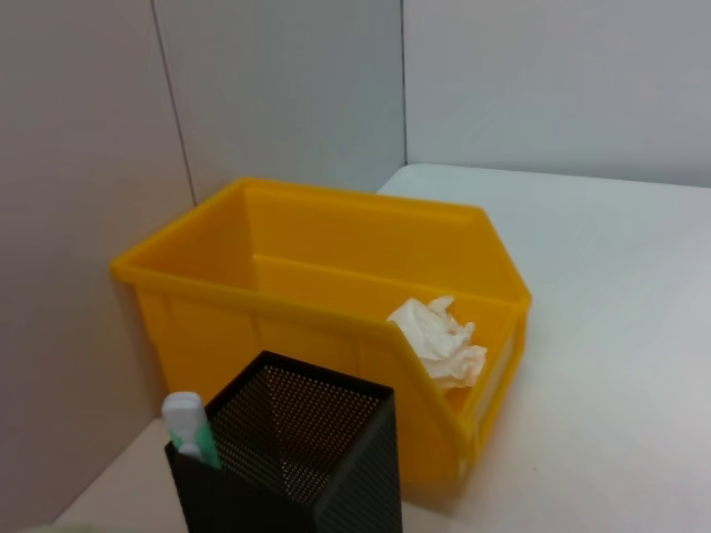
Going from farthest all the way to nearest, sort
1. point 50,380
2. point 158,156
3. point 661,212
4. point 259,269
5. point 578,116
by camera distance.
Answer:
1. point 578,116
2. point 661,212
3. point 259,269
4. point 158,156
5. point 50,380

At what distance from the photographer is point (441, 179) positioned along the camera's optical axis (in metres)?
0.782

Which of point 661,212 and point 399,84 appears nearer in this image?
point 661,212

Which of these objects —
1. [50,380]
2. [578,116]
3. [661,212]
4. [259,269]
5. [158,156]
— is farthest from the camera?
[578,116]

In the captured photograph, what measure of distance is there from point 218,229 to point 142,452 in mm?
154

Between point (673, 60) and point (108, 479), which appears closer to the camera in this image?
point (108, 479)

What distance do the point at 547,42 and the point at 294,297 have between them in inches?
16.34

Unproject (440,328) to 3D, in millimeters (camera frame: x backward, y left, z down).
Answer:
(-430, -59, 38)

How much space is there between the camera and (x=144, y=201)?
41.5cm

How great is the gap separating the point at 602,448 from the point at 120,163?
326mm

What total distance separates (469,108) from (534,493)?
0.509m

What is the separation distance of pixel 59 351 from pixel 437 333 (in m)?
0.220

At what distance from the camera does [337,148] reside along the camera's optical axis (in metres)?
0.650

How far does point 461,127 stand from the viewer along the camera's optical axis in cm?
79.5

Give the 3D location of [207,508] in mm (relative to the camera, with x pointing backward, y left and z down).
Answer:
(-279, 57, 98)

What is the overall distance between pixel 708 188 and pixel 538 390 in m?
0.383

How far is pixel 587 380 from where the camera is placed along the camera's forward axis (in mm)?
457

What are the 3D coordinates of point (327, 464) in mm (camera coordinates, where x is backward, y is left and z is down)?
(-342, 10, 99)

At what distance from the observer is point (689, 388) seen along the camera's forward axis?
1.450 ft

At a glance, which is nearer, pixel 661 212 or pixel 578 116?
pixel 661 212

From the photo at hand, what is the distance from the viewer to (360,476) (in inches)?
10.97

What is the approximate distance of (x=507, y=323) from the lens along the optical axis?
418 mm

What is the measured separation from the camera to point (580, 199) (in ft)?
2.302
